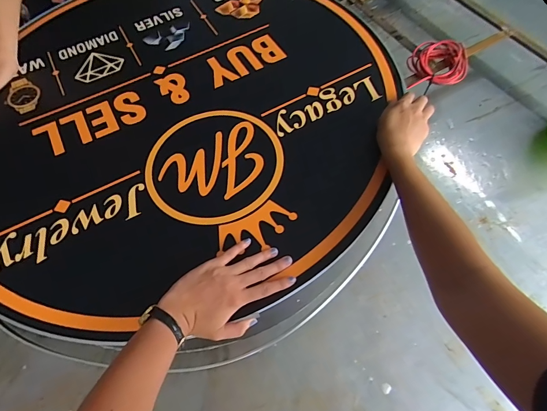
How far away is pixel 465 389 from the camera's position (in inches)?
21.11

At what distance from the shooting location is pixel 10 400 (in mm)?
570

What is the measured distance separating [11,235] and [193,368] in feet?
1.18

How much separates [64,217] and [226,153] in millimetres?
280

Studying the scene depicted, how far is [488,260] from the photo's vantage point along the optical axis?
1.177 feet

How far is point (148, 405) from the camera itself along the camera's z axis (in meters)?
0.32

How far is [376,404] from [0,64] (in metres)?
0.95

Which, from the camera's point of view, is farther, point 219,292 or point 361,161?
point 361,161

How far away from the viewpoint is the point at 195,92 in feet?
2.21

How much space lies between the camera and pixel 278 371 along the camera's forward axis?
1.848 feet

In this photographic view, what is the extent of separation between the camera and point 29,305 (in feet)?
1.60

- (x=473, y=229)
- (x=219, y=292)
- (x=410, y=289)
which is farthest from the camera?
(x=473, y=229)

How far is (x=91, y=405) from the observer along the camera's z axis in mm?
287

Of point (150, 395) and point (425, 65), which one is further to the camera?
point (425, 65)

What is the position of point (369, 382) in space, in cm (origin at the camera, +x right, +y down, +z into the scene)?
(15.5, 28.8, 54.9)

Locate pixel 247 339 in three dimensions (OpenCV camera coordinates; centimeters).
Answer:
(-4.5, 23.4, 59.3)

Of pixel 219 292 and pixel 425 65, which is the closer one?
pixel 219 292

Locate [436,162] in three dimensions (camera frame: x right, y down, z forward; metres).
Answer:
(0.372, -0.098, 0.772)

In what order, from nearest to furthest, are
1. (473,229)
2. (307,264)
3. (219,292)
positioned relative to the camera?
(219,292) < (307,264) < (473,229)

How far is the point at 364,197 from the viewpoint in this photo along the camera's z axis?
1.777 ft

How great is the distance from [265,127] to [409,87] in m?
0.43

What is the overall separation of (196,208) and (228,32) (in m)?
0.45

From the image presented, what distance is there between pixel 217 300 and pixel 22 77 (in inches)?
26.34
